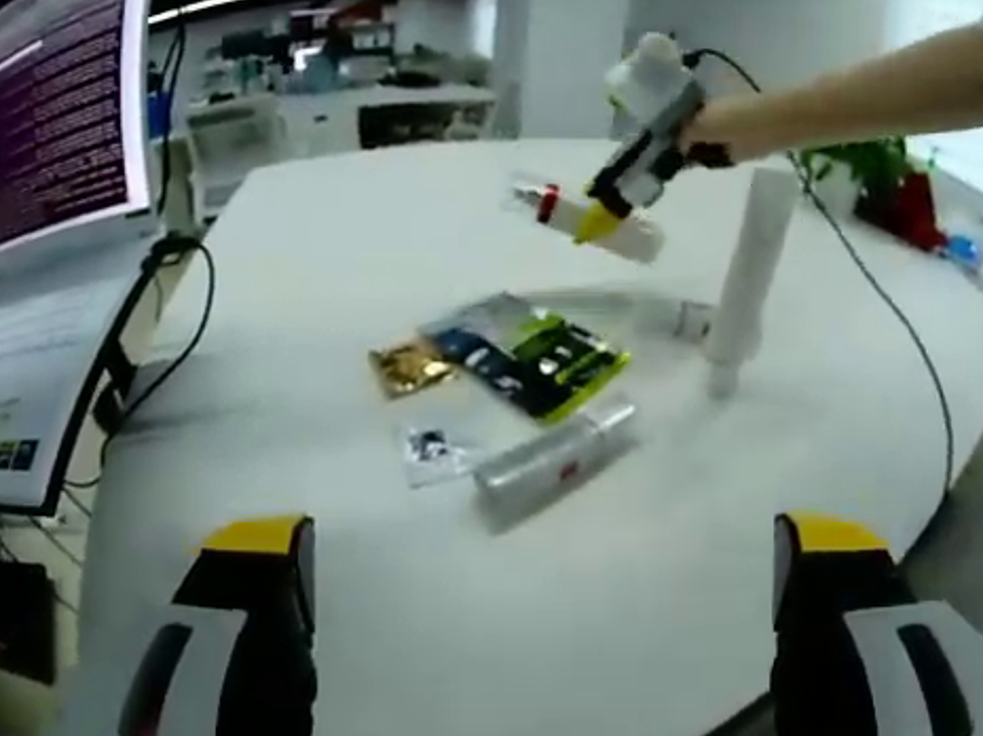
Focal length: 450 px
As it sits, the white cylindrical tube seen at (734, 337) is 18.0 cm tall.
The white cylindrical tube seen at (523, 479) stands 3.0 cm high.
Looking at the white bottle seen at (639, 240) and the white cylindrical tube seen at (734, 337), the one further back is the white bottle.
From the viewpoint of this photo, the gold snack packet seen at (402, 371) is 35.0 cm away.
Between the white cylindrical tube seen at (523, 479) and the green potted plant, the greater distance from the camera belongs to the green potted plant.
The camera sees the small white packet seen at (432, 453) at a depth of 28.7 cm.
